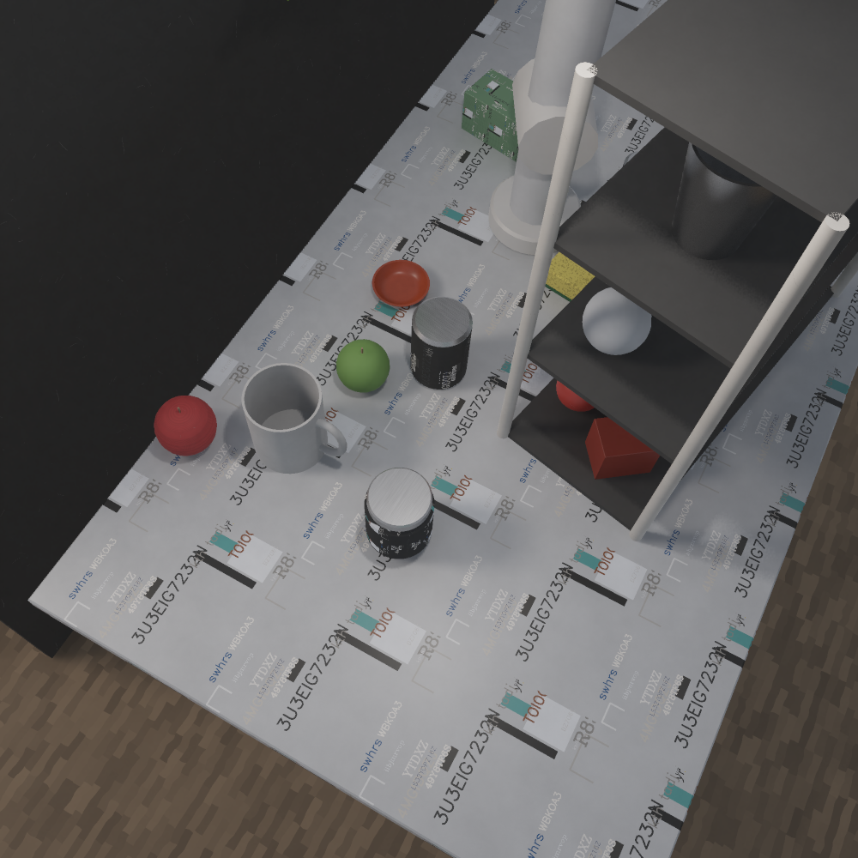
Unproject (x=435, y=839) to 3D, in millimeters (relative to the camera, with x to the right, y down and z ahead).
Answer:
(7, 422, 946)

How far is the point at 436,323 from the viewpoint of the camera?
1.111 meters

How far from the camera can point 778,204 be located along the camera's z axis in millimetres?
860

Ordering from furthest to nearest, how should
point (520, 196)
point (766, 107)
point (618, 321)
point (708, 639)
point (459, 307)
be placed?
point (520, 196) > point (459, 307) > point (708, 639) > point (618, 321) > point (766, 107)

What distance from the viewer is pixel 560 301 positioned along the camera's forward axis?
1.268 metres

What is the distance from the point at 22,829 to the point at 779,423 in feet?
4.875

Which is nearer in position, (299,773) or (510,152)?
(510,152)

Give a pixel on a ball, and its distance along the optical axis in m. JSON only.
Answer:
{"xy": [615, 323], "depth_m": 0.941}

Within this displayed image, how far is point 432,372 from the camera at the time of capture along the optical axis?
3.794 ft

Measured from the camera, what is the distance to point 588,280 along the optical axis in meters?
1.241

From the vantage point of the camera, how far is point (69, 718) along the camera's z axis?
177.0cm

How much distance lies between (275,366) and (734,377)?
531 millimetres

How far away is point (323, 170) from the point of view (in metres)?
1.932

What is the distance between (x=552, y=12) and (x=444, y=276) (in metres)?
0.386

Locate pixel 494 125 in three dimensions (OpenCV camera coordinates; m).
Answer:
(0.097, -0.448, 1.359)

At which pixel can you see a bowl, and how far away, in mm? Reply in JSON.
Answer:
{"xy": [401, 283], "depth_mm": 1268}

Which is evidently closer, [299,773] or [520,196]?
[520,196]

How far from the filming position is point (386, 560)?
3.559 feet

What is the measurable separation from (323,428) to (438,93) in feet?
2.193
